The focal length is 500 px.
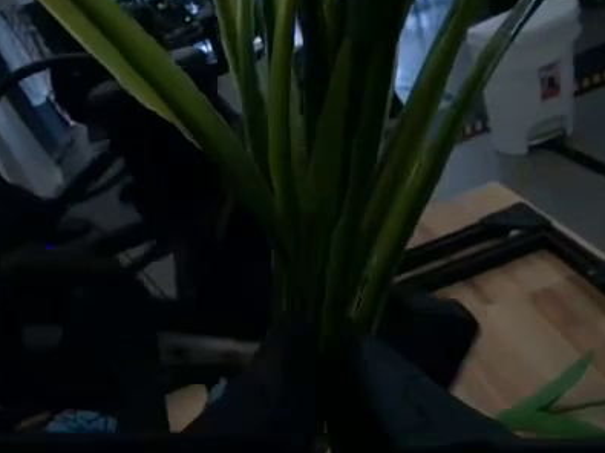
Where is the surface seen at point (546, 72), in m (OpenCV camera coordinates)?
(1.074, -0.679, 2.300)

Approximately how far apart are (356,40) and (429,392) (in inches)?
2.38

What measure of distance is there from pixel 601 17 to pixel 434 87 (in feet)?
14.621

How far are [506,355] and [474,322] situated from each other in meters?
0.330

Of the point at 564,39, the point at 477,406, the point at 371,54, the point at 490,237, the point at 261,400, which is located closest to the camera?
the point at 261,400

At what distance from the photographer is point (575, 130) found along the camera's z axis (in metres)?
2.553

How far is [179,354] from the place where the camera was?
18.5 centimetres

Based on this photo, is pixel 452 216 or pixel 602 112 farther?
pixel 602 112

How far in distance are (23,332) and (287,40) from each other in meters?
0.129

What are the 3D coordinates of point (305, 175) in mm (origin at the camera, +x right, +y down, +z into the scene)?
(0, -10, 101)

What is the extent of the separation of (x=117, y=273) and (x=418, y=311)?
0.114 meters

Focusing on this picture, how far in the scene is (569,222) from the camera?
1.988 m

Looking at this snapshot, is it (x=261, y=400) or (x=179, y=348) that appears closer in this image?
(x=261, y=400)

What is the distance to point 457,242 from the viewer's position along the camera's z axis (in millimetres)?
657

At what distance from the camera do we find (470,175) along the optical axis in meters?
2.493

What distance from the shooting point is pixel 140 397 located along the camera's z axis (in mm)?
156

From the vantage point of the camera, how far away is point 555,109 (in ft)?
7.948

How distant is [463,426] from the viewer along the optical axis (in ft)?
0.200

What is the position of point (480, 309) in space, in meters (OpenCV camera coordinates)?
(0.197, 0.093, 0.566)

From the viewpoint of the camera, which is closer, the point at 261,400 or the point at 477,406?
the point at 261,400

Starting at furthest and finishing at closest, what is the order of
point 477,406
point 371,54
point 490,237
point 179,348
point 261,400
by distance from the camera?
point 490,237
point 477,406
point 179,348
point 371,54
point 261,400

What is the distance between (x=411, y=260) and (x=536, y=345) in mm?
193

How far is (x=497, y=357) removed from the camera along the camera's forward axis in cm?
50.5
